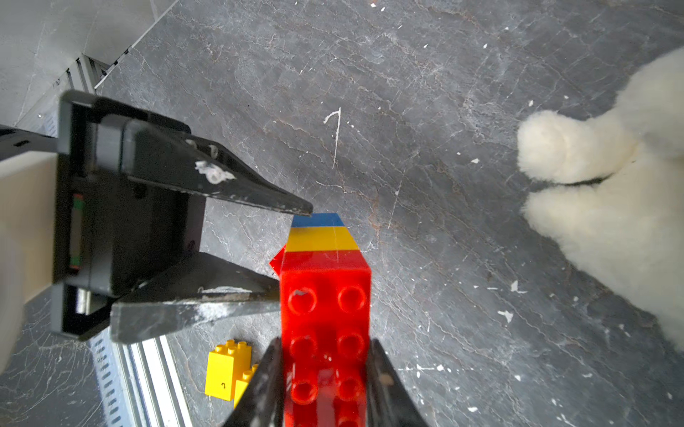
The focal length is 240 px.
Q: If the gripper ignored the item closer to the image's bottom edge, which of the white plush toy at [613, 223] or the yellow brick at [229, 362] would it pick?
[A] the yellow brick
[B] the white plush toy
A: [B] the white plush toy
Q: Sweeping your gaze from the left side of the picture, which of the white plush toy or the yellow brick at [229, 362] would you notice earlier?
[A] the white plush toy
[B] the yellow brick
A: [B] the yellow brick
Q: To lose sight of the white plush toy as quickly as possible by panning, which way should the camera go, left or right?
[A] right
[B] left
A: [B] left
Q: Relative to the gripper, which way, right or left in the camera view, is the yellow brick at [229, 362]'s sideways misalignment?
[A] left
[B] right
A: [A] left
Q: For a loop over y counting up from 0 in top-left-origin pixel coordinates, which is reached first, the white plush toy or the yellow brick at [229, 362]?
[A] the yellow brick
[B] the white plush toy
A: [B] the white plush toy
